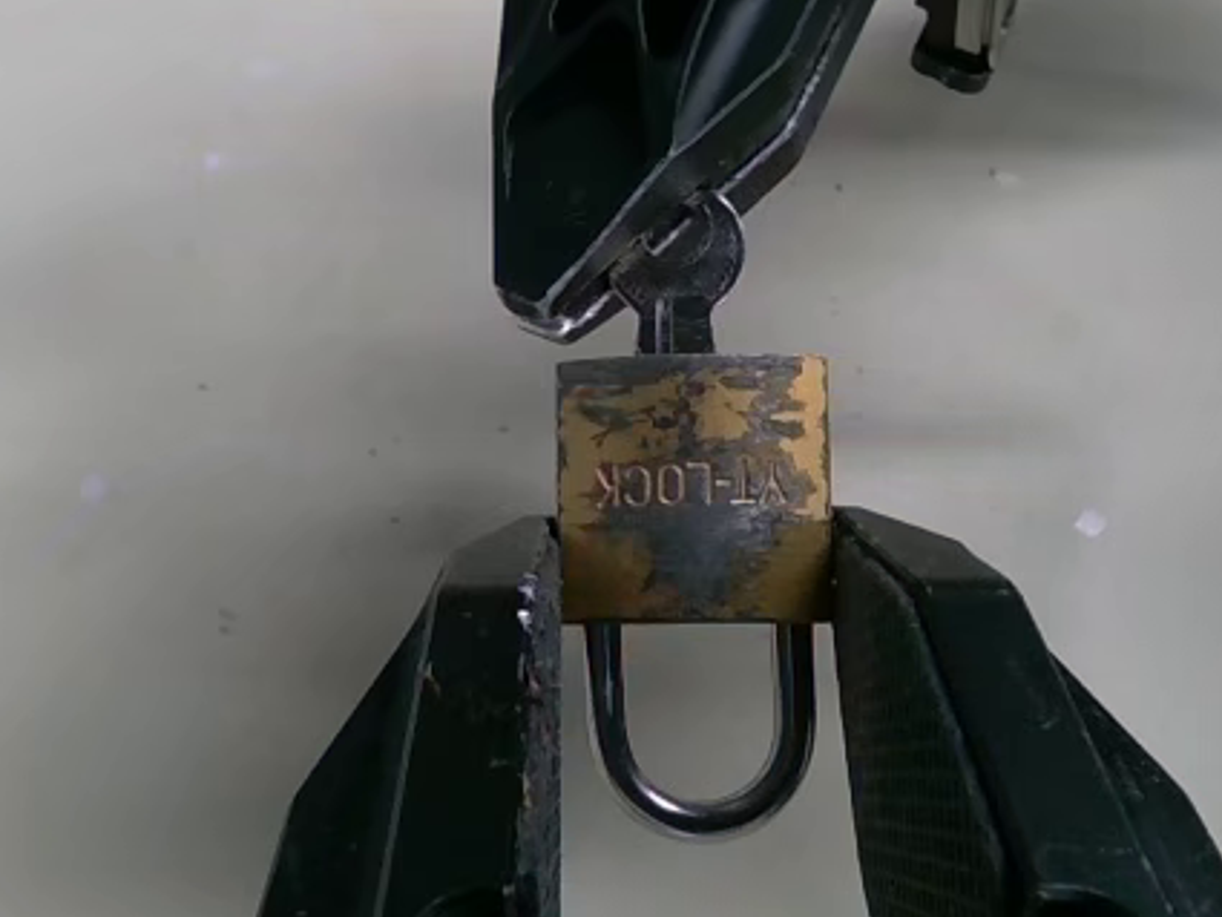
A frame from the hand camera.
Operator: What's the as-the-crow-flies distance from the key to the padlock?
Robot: Straight line: 2.1 cm.
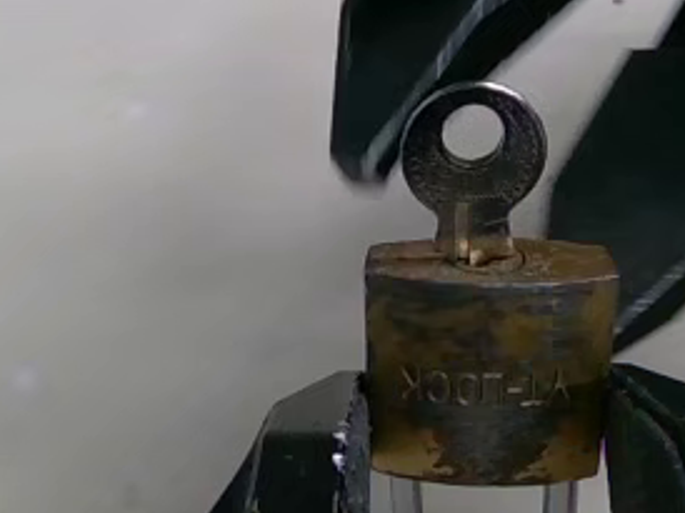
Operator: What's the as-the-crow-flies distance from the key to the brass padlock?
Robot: Straight line: 1.8 cm.
